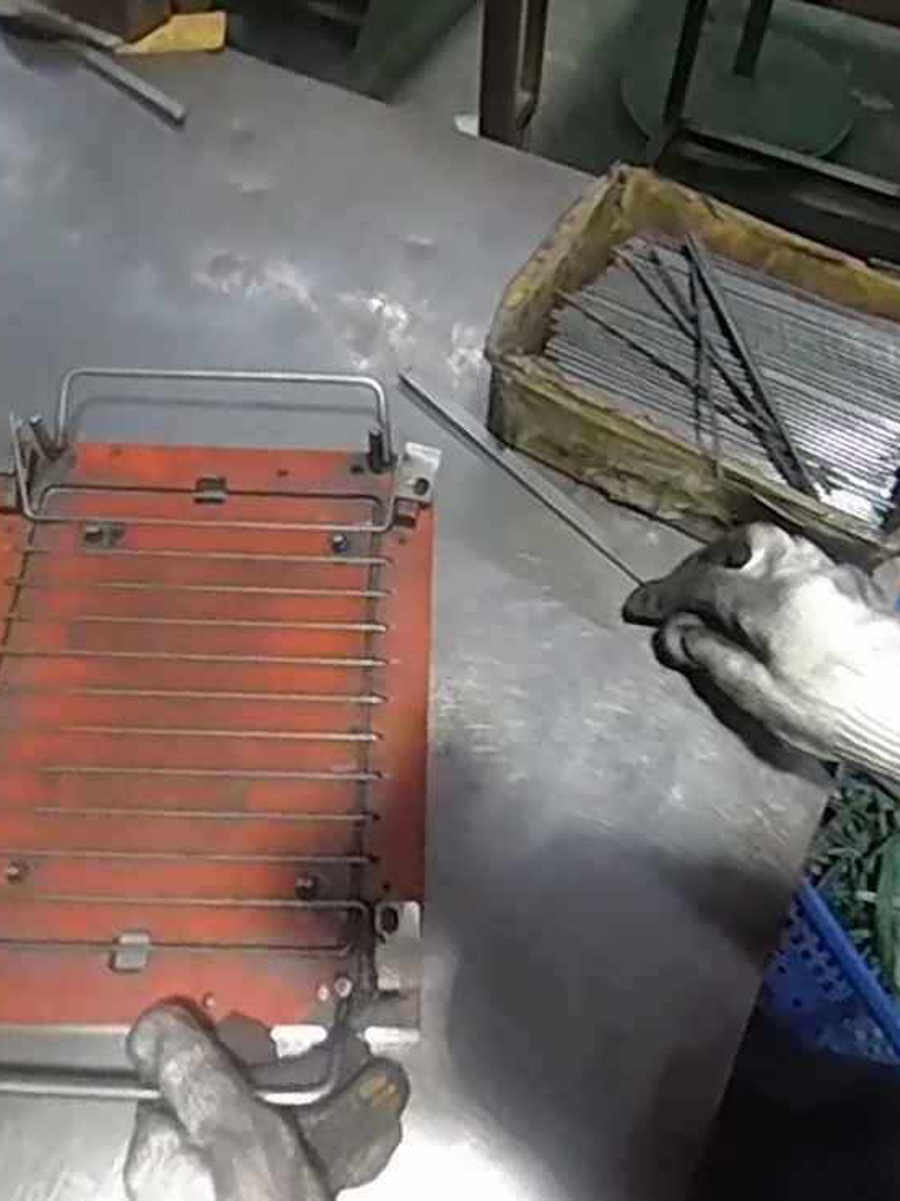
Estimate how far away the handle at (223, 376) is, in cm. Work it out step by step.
Opposite edges: (55, 404), (392, 423)
Real size ≈ 18.9 cm
Size in pixels = √((392 − 55)² + (423 − 404)²) = 338 px
Focal length ≈ 1020 px
Distance = focal length × real size ÷ size in pixels = 1020 × 18.9 ÷ 338 = 57.0 cm
